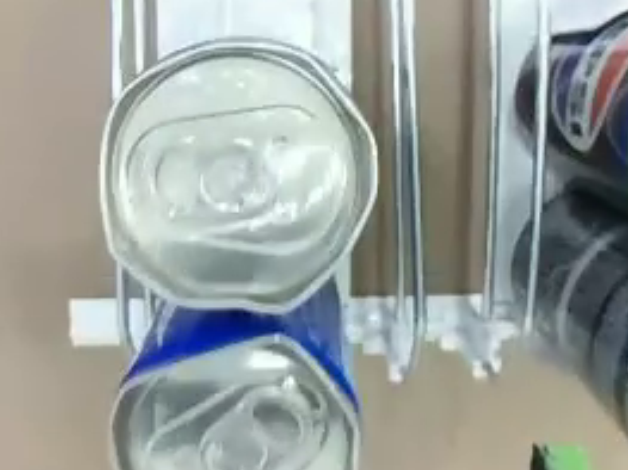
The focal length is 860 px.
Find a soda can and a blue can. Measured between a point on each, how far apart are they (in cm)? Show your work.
Soda can: at (239, 149), depth ≈ 15.3 cm
Blue can: at (235, 423), depth ≈ 16.3 cm
Difference in the image plane ≈ 5.1 cm
Depth difference = 16.3 - 15.3 = 1.0 cm
Straight-line distance = √(difference in the image plane² + depth difference²) = √(5.1² + 1.0²) = 5.2 cm
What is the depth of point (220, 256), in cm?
15.6
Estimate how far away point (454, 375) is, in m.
0.315
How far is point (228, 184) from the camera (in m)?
0.154
